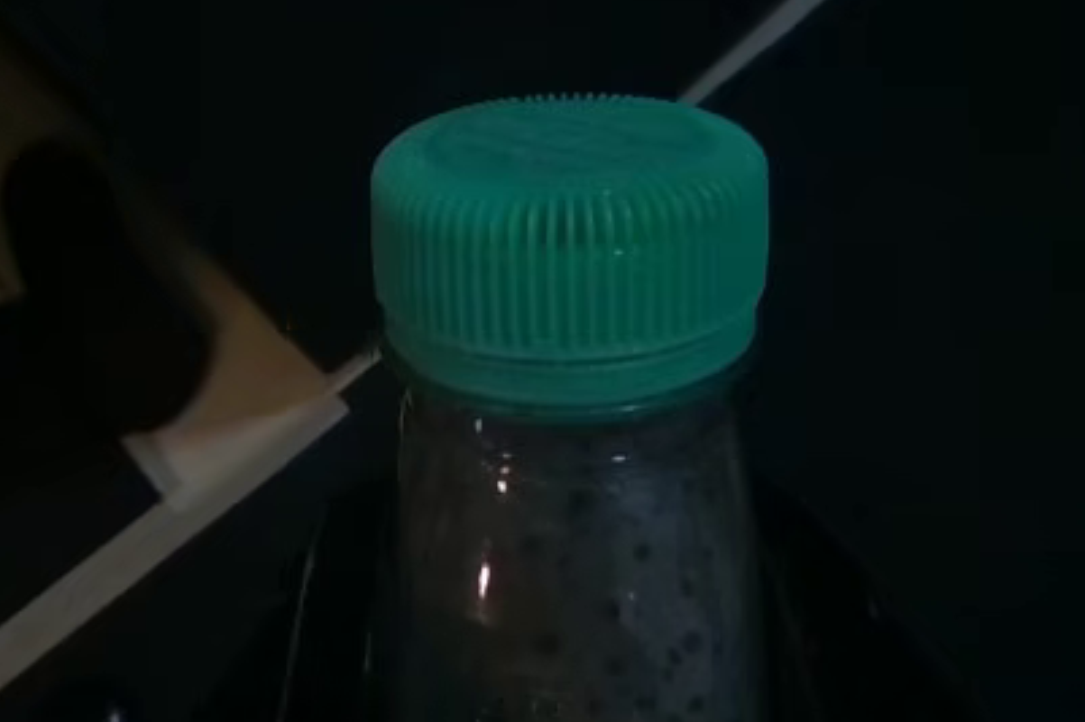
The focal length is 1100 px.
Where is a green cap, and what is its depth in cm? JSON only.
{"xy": [572, 247], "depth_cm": 6.8}
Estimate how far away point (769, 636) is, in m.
0.08
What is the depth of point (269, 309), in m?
0.64
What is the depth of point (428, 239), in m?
0.07
